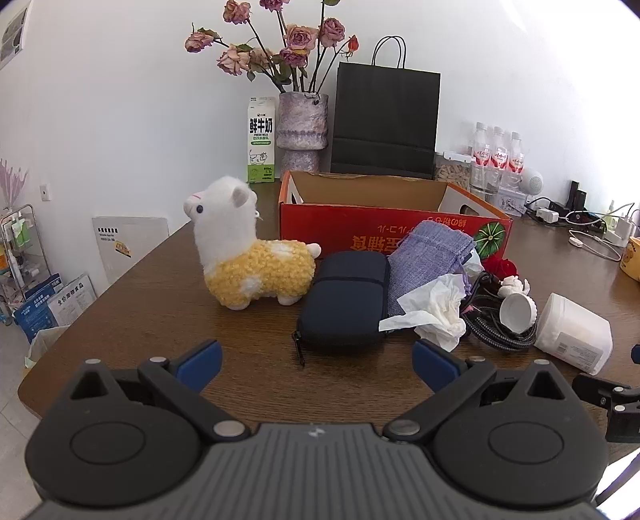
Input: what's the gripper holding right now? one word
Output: Nothing
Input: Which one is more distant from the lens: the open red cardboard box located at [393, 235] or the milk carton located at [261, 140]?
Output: milk carton
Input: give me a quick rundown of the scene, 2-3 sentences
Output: A dark gripper with blue-tipped fingers faces a brown wooden table cluttered with assorted items, including a stuffed animal, a dark case, a tissue, a coiled cable and a white bottle. Behind those are an open cardboard box, a paper bag, a vase of flowers and some clear bottles against a white wall. A small rack and some printed boards sit off to the left.
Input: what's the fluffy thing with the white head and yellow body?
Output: It's a plush alpaca toy.
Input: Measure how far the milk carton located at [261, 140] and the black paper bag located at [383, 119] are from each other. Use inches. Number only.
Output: 12.3
